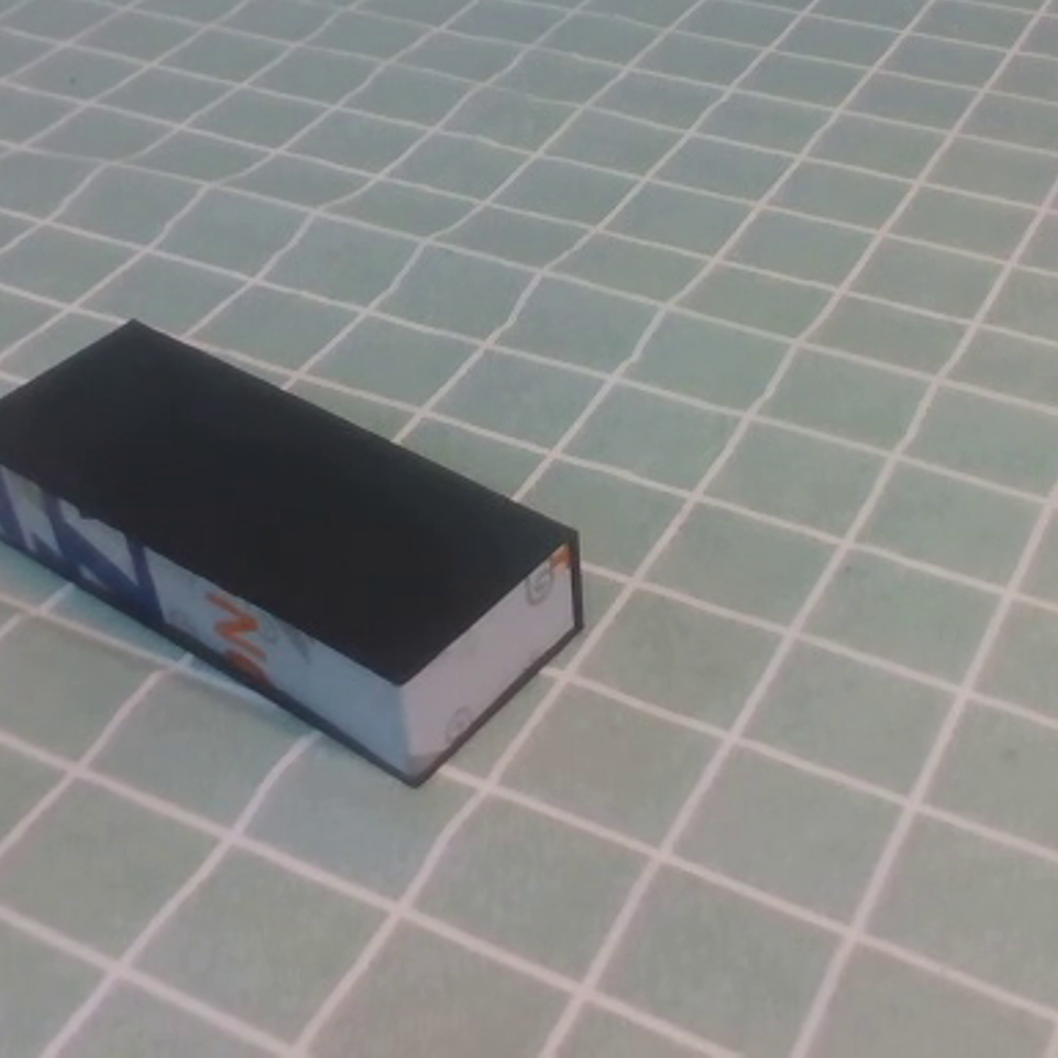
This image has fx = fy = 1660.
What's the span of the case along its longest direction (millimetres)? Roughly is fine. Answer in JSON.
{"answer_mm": 173}

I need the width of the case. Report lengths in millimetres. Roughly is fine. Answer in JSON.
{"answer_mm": 76}

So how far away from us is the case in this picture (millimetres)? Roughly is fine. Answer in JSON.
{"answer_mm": 441}

